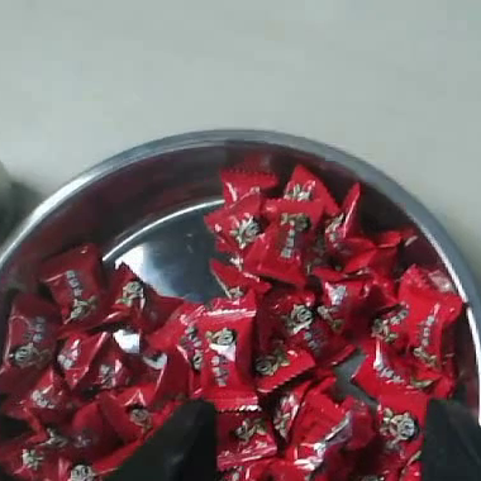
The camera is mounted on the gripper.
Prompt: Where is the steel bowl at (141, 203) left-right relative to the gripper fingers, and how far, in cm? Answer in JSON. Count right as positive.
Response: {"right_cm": -8.7}

